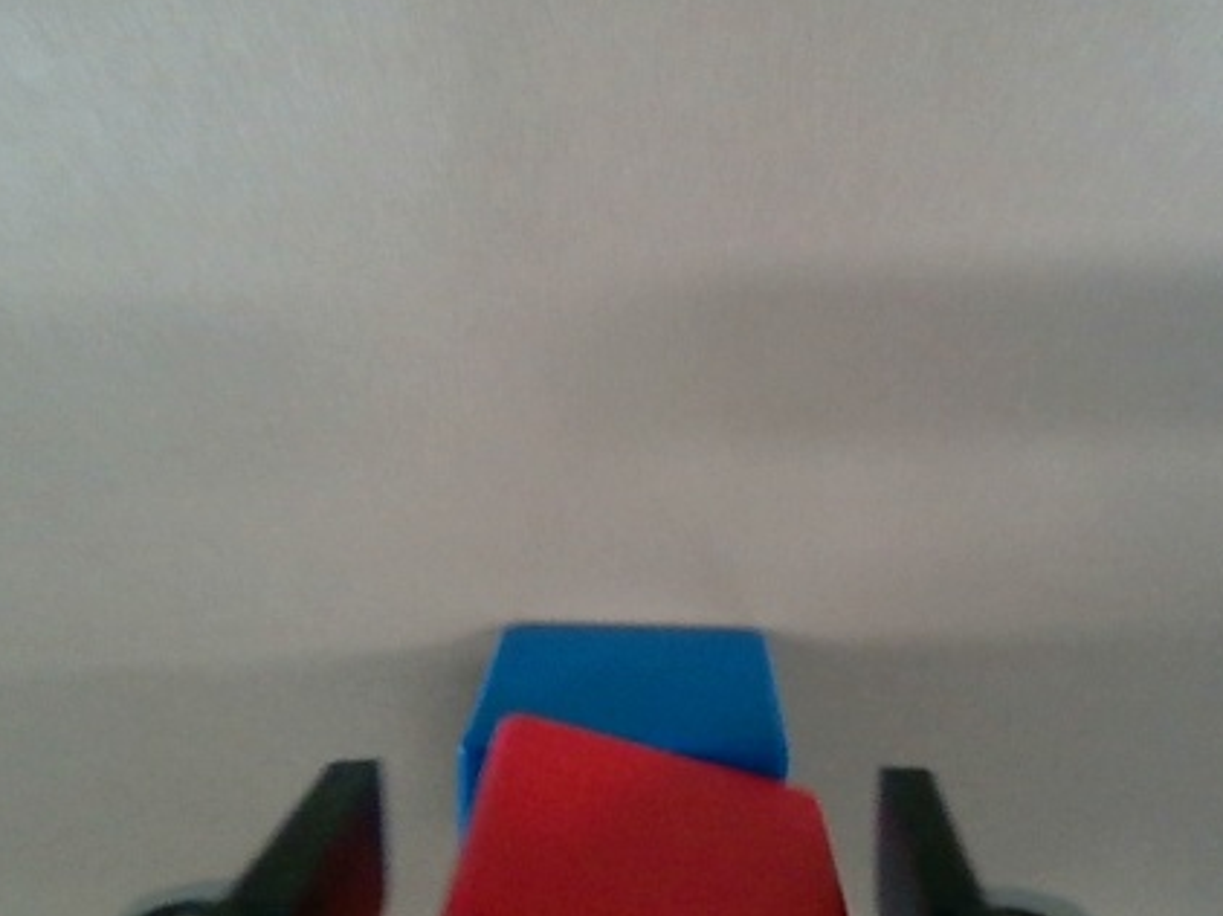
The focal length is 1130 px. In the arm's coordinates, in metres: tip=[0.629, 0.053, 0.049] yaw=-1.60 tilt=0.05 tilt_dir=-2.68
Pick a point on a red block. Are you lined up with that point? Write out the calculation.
Red block: at (636, 900)
Where the gripper would land: (640, 818)
Gap right in the picture ~ 0.001 m
Gap up in the picture ~ 0.006 m (as if seen from straight overhead; perspective puts the point's pixel below the landing spot)
Picture right, in the arm's axes = (cos(yaw), sin(yaw)) = (cos(-1.60), sin(-1.60)) = (-0.029, -1.000)
Picture up, in the arm's axes = (-sin(yaw), cos(yaw)) = (1.000, -0.029)
Move = gap right * picture right + gap up * picture up = 0.001 * (-0.029, -1.000) + 0.006 * (1.000, -0.029) = (0.006, -0.001) m
New position = tip + move = (0.629, 0.053) + (0.006, -0.001) = (0.635, 0.052) m
Length of the move = sqrt(0.006**2 + (-0.001)**2) = 0.006 m
Lined up (within 0.02 m)? 0.006 < 0.02, so yes
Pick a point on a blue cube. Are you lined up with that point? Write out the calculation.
Blue cube: at (630, 705)
Where the gripper would land: (640, 818)
Gap right in the picture ~ -0.002 m
Gap up in the picture ~ 0.007 m
Picture right, in the arm's axes = (cos(yaw), sin(yaw)) = (cos(-1.60), sin(-1.60)) = (-0.029, -1.000)
Picture up, in the arm's axes = (-sin(yaw), cos(yaw)) = (1.000, -0.029)
Move = gap right * picture right + gap up * picture up = -0.002 * (-0.029, -1.000) + 0.007 * (1.000, -0.029) = (0.007, 0.002) m
New position = tip + move = (0.629, 0.053) + (0.007, 0.002) = (0.636, 0.055) m
Length of the move = sqrt(0.007**2 + 0.002**2) = 0.007 m
Lined up (within 0.02 m)? 0.007 < 0.02, so yes
